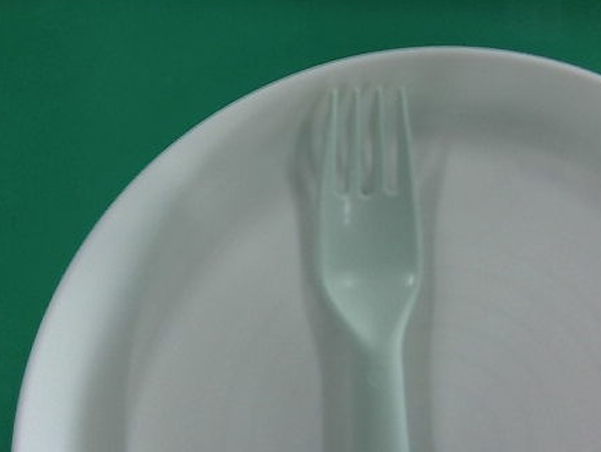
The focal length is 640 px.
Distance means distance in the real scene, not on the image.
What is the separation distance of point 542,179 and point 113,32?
0.361ft

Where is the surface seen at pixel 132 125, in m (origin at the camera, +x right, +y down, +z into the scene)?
(-0.041, -0.024, 0.158)

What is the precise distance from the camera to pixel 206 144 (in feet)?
0.460

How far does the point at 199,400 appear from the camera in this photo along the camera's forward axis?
0.150 m

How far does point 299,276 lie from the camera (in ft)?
0.491

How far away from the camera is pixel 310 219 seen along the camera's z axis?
5.89 inches

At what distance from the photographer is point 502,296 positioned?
0.149 meters

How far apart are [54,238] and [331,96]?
7.5 cm

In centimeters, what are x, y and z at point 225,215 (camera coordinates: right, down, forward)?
(-1.7, -0.3, 14.8)

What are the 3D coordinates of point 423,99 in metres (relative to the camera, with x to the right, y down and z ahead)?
(0.028, -0.029, 0.144)

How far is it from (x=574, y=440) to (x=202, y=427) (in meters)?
0.087

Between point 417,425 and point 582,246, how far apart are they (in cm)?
5.7

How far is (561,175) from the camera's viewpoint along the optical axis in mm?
148

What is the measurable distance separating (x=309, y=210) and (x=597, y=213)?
6.9 centimetres

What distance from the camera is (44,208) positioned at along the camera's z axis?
0.519 ft

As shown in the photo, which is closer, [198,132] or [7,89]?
[198,132]

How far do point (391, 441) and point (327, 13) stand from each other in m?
0.102

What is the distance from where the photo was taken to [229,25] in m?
0.157

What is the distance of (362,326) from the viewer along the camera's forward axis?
0.477 ft
